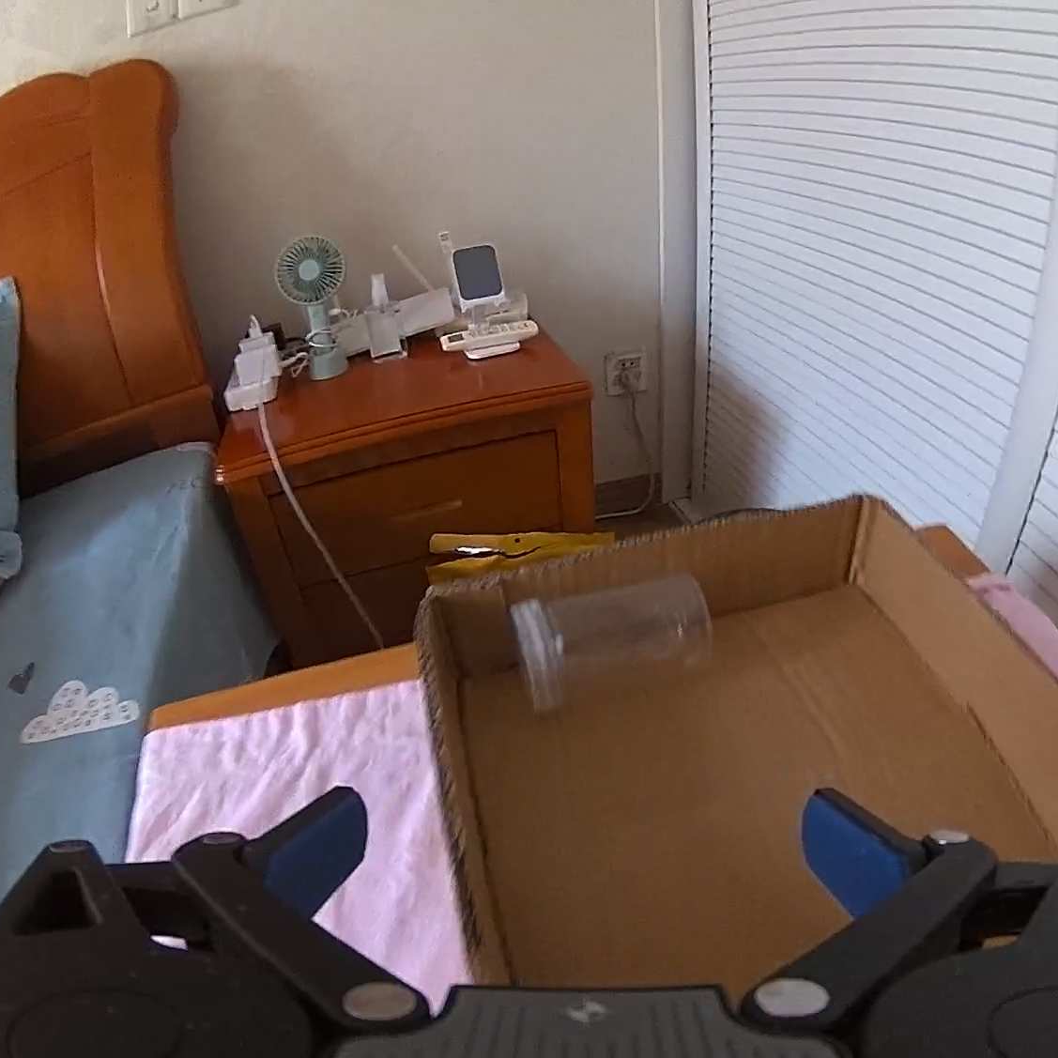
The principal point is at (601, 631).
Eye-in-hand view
Could you estimate the x, y, z coordinates of the small bottle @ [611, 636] relative to the camera? I'd like them in inches, and the axes are x forward, y left, z up.
[12.9, -0.5, -0.1]
